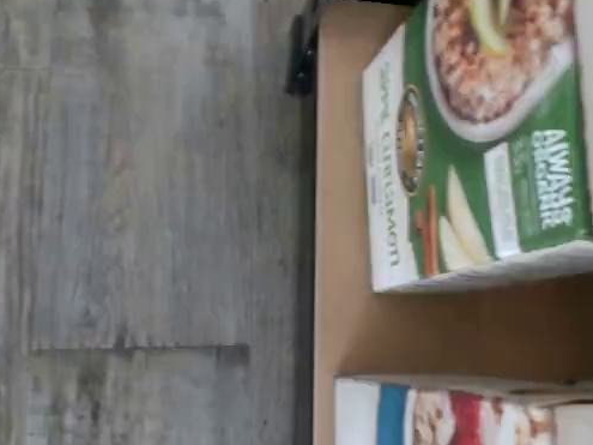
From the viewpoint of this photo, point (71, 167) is 0.46m away.
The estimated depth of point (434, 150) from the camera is 0.30m.
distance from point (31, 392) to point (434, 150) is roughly 0.28m
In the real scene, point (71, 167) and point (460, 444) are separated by 0.32m, point to point.
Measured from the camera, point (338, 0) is 0.42m away.
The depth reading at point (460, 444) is 0.23m.
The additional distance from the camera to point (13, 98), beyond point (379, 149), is 0.10m.
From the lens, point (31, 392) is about 0.43m away.
